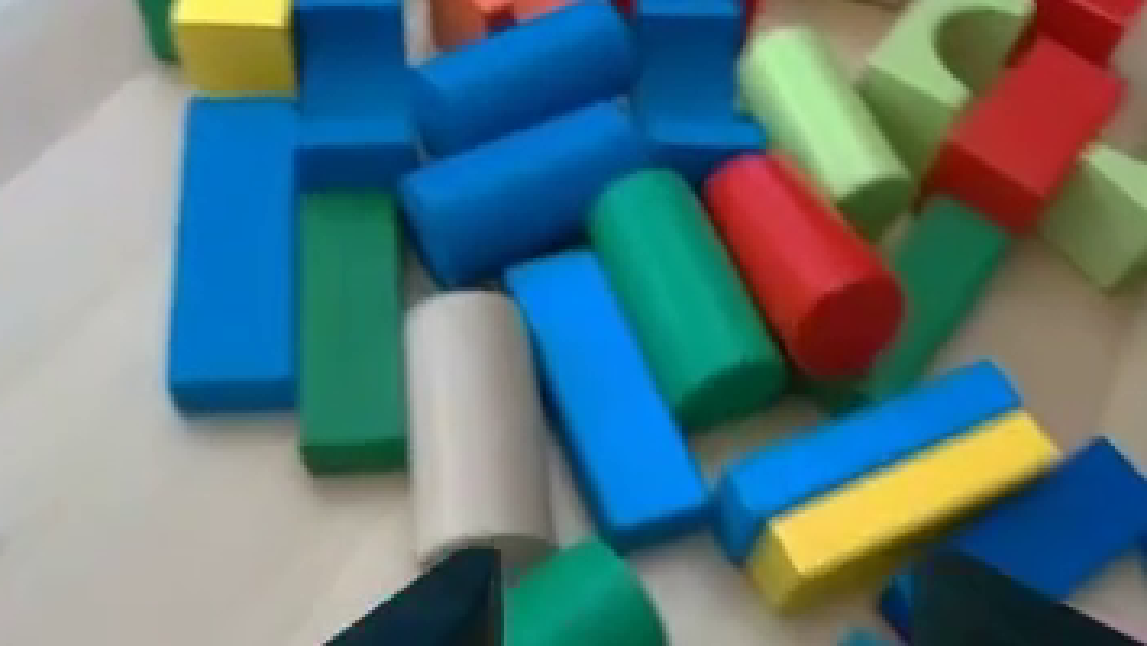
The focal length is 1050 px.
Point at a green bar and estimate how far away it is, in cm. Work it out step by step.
Position in the image: (353, 373)
Edges: (299, 334), (399, 330)
Size in the image = sqrt((399 - 299)**2 + (334 - 330)**2) = 100 px
Real size ~ 2.3 cm
Distance = focal length * real size / size in the image = 1050 * 2.3 / 100 = 24.1 cm
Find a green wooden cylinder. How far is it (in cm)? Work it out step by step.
Position in the image: (806, 101)
Edges: (760, 38), (887, 228)
Size in the image = sqrt((887 - 760)**2 + (228 - 38)**2) = 229 px
Real size ~ 6.6 cm
Distance = focal length * real size / size in the image = 1050 * 6.6 / 229 = 30.3 cm
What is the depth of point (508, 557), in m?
0.22
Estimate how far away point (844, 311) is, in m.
0.24
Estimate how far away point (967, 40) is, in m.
0.31
